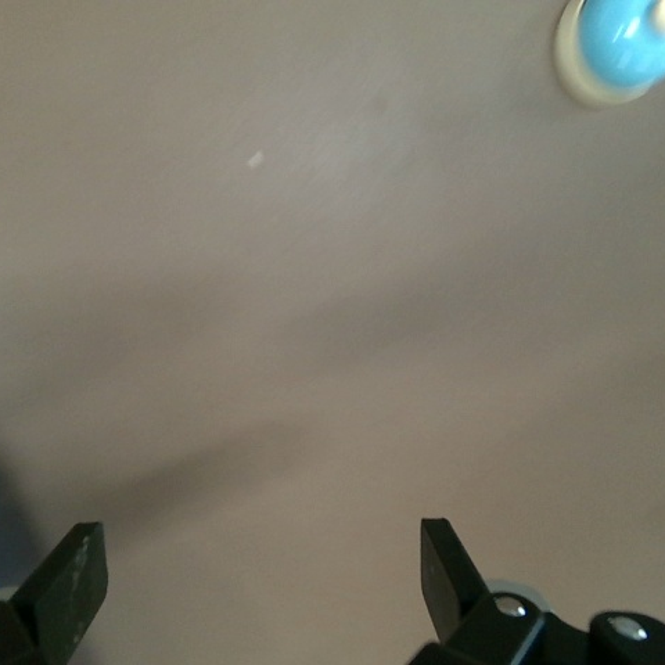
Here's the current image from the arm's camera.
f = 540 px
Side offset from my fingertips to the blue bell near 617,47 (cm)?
17.2 to the right
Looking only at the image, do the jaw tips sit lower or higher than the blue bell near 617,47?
lower
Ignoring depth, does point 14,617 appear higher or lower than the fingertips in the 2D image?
lower
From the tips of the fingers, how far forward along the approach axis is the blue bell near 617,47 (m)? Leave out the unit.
0.123
